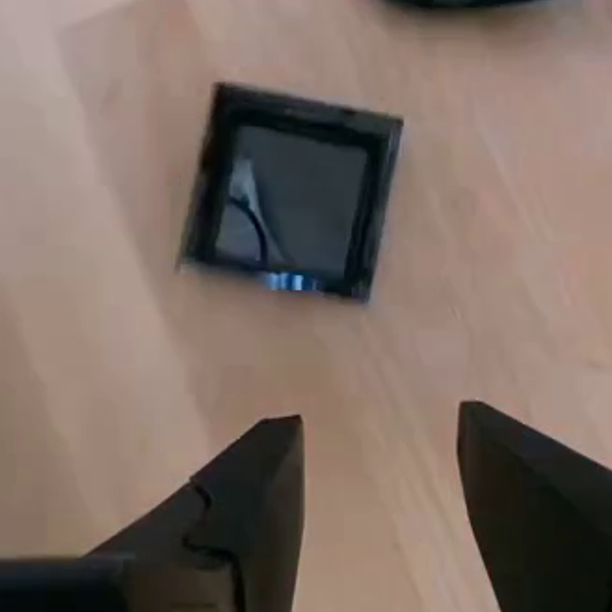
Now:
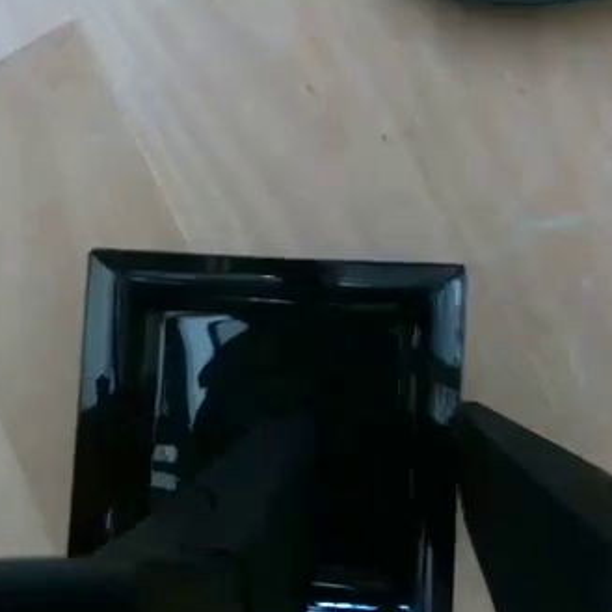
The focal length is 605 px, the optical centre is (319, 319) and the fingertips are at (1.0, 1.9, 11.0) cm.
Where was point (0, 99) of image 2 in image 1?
[137, 26]
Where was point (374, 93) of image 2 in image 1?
[346, 47]
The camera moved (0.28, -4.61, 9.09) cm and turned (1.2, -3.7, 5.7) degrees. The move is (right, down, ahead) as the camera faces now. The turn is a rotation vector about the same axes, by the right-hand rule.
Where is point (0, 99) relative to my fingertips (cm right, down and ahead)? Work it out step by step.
Same point in image 1: (137, 26)
Lens distortion: small
Without the rotation = (137, 26) rotated by (-1.2, 3.7, -5.7) degrees = (154, 64)
Parallax in x = 154 − 0 = 154 px
Pixels from centre = 154 − 319 = -165 px
Depth = (focal length × move right − pixels from centre × move ahead) ÷ parallax = (605 × 0.28 − (-165) × 9.09) ÷ 154 = (169.4 − (-1499.85)) ÷ 154 = 1669.25 ÷ 154 = 10.8 cm
Right of the camera = (x − centre x) × depth ÷ focal length = (0 − 319) × 10.8 ÷ 605 = -5.7 cm
Down from the camera = (y − centre y) × depth ÷ focal length = (99 − 319) × 10.8 ÷ 605 = -3.9 cm
Offset = (right, down, depth) − fingertips = (-5.7, -3.9, 10.8) − (1.0, 1.9, 11.0) = (-6.7, -5.8, -0.2) cm
Would closing now pinch that exact spot? no
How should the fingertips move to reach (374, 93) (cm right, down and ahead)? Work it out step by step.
Same point in image 1: (346, 47)
Lens distortion: small, but the point shifts too little to triangulate reliably
Estimated depth ≈ 10.8 cm
Right of the camera = (x − centre x) × depth ÷ focal length = (374 − 319) × 10.8 ÷ 605 = 1.0 cm
Down from the camera = (y − centre y) × depth ÷ focal length = (93 − 319) × 10.8 ÷ 605 = -4.0 cm
Offset = (right, down, depth) − fingertips = (1.0, -4.0, 10.8) − (1.0, 1.9, 11.0) = (0.0, -5.9, -0.2) cm
Would closing now pinch that exact spot? no
